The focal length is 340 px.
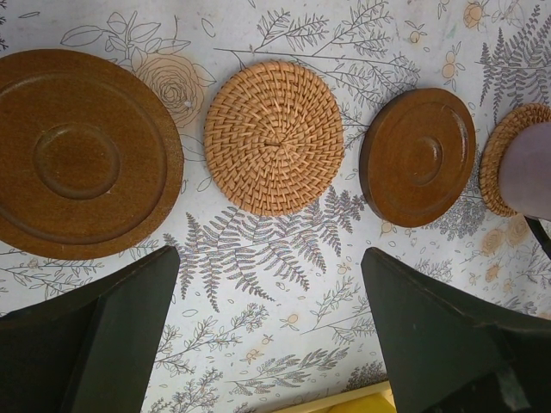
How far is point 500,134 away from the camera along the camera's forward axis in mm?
294

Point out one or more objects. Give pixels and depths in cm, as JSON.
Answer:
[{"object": "dark coaster", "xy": [82, 155], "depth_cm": 17.8}, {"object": "woven tan coaster", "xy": [496, 161], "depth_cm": 30.0}]

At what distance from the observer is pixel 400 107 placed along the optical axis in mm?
239

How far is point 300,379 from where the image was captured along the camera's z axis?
0.953 ft

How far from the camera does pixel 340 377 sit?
30.9cm

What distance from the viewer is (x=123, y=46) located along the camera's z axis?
0.578 ft

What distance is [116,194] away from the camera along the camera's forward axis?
187 millimetres

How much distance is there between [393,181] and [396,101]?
0.059 m

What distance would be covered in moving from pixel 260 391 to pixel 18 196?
0.224 metres

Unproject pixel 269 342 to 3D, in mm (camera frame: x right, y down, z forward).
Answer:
(-7, 105, 266)

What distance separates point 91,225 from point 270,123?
0.121m

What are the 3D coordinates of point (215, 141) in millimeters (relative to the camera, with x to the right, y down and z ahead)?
(-37, -42, 201)

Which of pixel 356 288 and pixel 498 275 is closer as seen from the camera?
pixel 356 288

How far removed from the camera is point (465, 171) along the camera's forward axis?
28.1 cm

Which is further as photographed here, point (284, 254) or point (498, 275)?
point (498, 275)

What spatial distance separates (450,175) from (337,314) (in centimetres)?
15.1

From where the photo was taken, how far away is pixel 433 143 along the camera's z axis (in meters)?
0.266

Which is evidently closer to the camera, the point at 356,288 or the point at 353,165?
the point at 353,165
